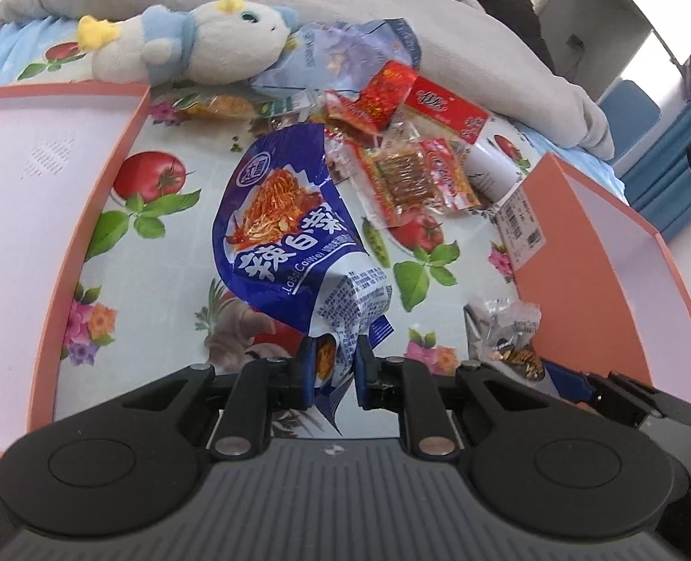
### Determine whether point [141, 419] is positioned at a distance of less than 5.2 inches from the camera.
Yes

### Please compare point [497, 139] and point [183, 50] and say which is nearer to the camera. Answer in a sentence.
It looks like point [183, 50] is nearer.

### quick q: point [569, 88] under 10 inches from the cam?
No

